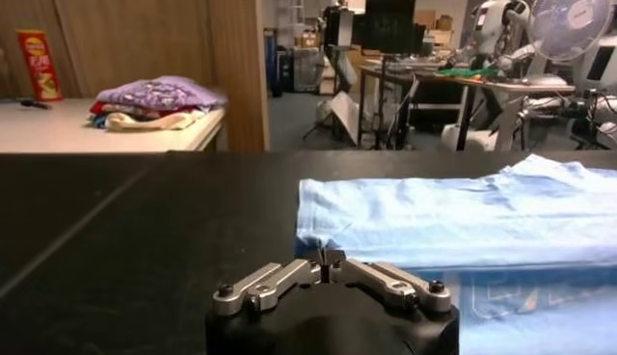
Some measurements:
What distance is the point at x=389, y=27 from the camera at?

approximately 1.991 metres

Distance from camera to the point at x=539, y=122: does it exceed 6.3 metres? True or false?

false

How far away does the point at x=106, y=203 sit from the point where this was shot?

approximately 0.389 metres

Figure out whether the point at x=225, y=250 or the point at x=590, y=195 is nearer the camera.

the point at x=225, y=250

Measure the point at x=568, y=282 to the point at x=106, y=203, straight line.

approximately 0.488 metres

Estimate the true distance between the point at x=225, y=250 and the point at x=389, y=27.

approximately 2.058 metres

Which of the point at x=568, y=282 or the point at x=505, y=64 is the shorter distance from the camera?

the point at x=568, y=282

